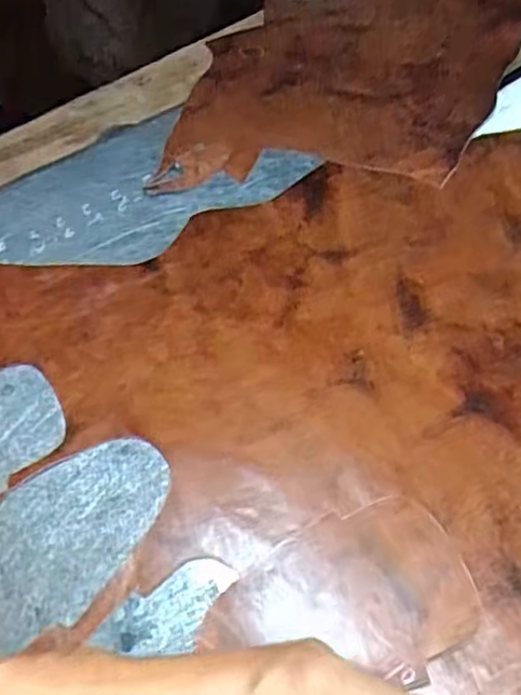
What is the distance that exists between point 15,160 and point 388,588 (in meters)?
0.547

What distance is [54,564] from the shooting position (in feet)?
1.499

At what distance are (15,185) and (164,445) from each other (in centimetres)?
33.7

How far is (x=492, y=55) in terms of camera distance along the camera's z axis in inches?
29.48

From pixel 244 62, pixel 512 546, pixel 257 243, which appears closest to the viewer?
pixel 512 546

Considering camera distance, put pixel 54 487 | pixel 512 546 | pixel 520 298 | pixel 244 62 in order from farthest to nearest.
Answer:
pixel 244 62, pixel 520 298, pixel 54 487, pixel 512 546

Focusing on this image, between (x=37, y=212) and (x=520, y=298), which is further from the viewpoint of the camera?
(x=37, y=212)

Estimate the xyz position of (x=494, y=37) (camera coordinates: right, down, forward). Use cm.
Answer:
(25.3, -33.6, 76.5)

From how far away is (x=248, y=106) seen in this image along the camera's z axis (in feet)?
2.381

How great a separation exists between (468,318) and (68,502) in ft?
1.033

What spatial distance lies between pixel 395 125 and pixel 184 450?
1.234ft

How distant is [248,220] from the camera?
0.633 metres

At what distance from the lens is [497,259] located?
57.5 cm

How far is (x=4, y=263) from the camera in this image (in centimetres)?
62.4

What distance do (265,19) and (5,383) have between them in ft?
1.748

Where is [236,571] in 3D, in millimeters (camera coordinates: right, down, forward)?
(-14, 136, 444)

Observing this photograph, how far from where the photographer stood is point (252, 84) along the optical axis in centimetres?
74.7

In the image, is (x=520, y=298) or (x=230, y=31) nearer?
(x=520, y=298)

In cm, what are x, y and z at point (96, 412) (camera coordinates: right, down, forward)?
(-11.8, 4.7, 52.1)

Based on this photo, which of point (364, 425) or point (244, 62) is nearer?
point (364, 425)

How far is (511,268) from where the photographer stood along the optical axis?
1.865 ft

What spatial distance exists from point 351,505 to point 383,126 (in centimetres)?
38.0

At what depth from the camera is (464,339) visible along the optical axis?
0.530m
